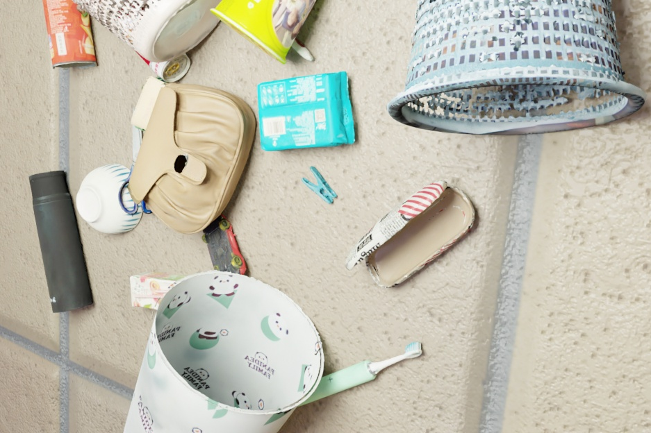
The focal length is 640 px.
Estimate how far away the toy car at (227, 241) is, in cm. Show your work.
Edges: (221, 215), (245, 274)
True size ≈ 9.4 cm
Size in the image = √((245 − 221)² + (274 − 215)²) = 64 px
Distance from the camera = focal length × true size ÷ size in the image = 640 × 9.4 ÷ 64 = 94.0 cm
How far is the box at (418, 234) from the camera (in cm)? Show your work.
Edges: (347, 269), (453, 187)
True size ≈ 15.7 cm
Size in the image = √((453 − 347)² + (269 − 187)²) = 134 px
Distance from the camera = focal length × true size ÷ size in the image = 640 × 15.7 ÷ 134 = 75.0 cm
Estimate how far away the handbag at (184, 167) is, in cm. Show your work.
Edges: (221, 90), (170, 227)
True size ≈ 20.4 cm
Size in the image = √((221 − 170)² + (227 − 90)²) = 146 px
Distance from the camera = focal length × true size ÷ size in the image = 640 × 20.4 ÷ 146 = 89.4 cm
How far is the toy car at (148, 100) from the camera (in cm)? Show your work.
Edges: (157, 77), (135, 127)
True size ≈ 8.2 cm
Size in the image = √((157 − 135)² + (127 − 77)²) = 55 px
Distance from the camera = focal length × true size ÷ size in the image = 640 × 8.2 ÷ 55 = 95.4 cm
